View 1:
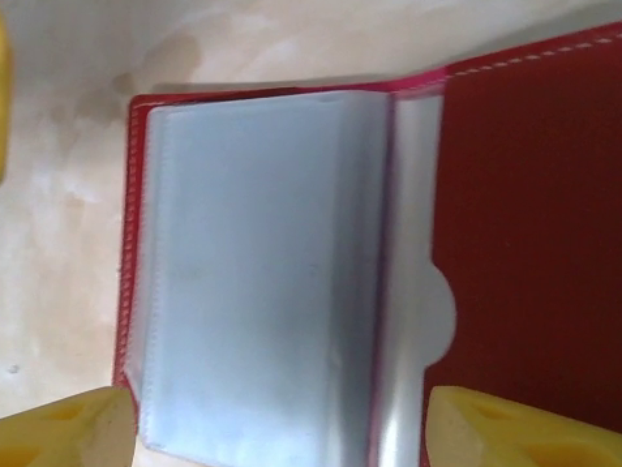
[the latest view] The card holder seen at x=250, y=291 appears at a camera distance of 12.8 cm.
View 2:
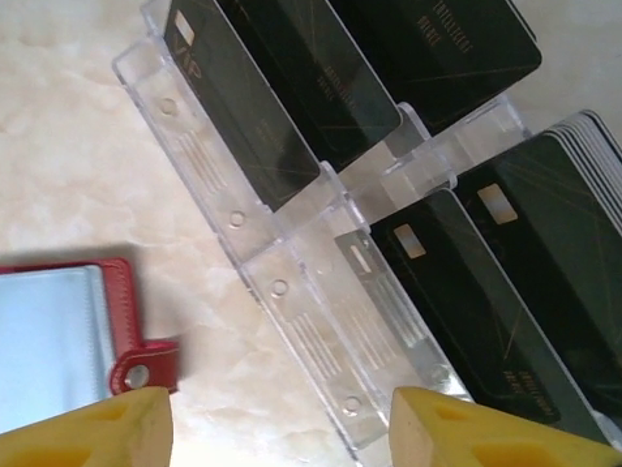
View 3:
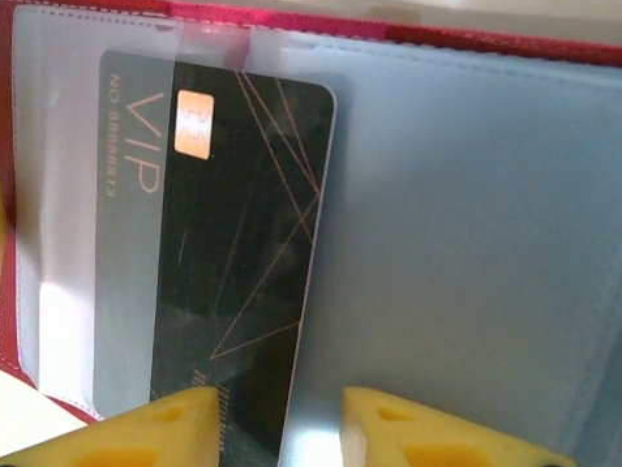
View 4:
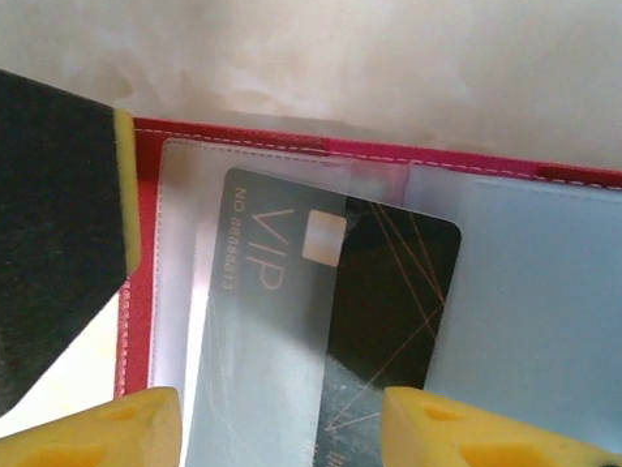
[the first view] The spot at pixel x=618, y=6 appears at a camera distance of 10.4 cm.
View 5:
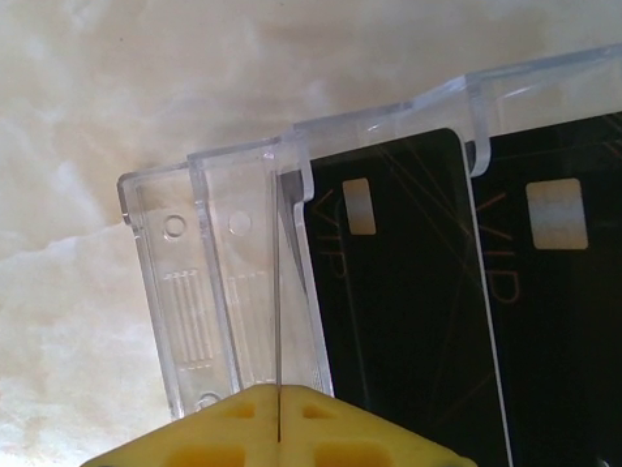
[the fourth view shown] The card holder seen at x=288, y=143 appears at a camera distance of 12.1 cm.
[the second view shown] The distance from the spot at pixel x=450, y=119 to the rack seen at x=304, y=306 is 11.9 cm.
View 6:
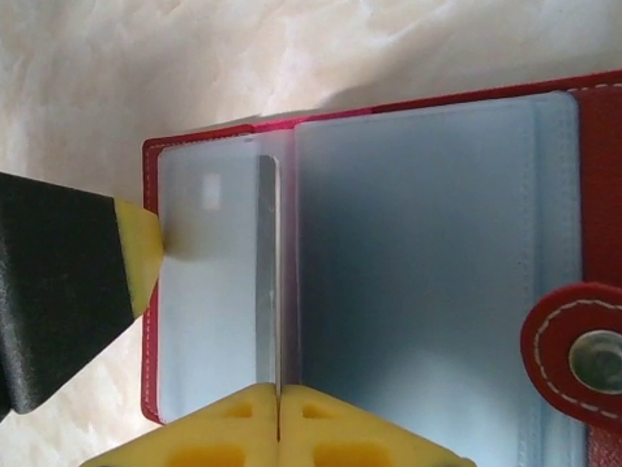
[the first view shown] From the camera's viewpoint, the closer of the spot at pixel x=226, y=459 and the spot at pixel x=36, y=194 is the spot at pixel x=226, y=459.
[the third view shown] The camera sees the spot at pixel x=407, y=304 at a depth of 8.4 cm.
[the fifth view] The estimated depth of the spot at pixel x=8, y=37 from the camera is 16.1 cm.
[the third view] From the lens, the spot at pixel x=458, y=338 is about 8.2 cm away.
